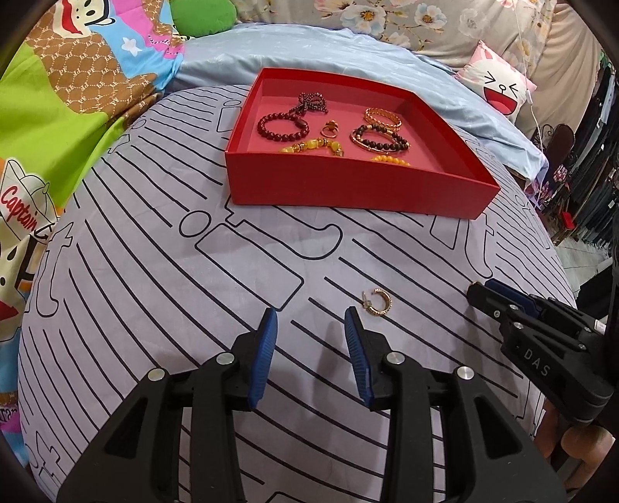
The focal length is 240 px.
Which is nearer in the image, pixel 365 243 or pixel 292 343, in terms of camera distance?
pixel 292 343

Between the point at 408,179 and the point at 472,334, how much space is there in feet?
0.425

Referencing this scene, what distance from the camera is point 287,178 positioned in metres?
0.156

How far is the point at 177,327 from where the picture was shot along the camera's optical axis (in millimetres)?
122

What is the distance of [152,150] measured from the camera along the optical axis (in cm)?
20.5

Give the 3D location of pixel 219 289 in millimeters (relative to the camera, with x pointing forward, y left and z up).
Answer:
(140, 56, -24)

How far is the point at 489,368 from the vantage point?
5.06 inches

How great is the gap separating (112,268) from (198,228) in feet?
0.253

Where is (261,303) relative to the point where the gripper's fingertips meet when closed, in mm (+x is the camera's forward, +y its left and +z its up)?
(8, 29, 3)

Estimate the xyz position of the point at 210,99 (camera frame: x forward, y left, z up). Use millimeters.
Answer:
(287, 152, 232)

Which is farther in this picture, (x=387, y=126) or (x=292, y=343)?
(x=387, y=126)

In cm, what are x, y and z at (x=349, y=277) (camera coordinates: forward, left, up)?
(15.7, -2.7, -1.8)

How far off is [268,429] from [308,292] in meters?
0.087

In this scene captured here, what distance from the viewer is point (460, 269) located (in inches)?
6.88

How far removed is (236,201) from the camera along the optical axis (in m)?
0.170

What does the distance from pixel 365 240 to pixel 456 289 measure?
0.282ft

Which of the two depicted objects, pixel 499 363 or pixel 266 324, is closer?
pixel 266 324

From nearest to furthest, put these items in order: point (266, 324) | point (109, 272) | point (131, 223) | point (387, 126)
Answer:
1. point (266, 324)
2. point (109, 272)
3. point (131, 223)
4. point (387, 126)

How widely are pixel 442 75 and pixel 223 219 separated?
3.715ft

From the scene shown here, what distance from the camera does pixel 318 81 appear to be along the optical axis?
0.286m

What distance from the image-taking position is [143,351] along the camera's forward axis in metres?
0.108

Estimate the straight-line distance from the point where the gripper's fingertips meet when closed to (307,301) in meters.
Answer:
0.014

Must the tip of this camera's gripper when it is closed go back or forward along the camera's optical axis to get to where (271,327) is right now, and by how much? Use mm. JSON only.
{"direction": "back", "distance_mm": 25}

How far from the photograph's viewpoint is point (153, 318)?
0.121 m

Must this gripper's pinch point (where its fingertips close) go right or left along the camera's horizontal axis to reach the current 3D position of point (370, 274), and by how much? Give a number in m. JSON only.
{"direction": "right", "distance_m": 0.042}

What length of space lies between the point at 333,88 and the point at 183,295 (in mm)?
338

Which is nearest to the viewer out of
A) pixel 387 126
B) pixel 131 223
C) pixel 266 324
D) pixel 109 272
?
pixel 266 324
